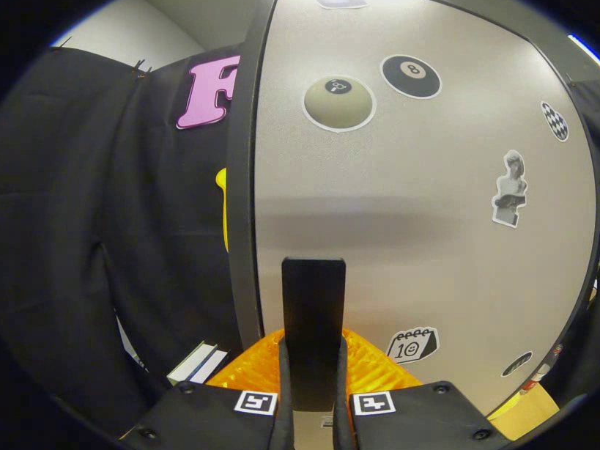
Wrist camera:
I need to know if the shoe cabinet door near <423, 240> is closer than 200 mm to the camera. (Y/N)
Y
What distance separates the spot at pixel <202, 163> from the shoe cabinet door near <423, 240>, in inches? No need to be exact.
25 in
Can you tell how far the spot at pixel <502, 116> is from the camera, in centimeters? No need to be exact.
12 cm
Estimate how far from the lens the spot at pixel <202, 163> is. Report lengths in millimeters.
630 mm
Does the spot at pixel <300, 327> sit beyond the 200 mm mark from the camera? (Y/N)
N
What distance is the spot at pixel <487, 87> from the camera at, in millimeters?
114 mm
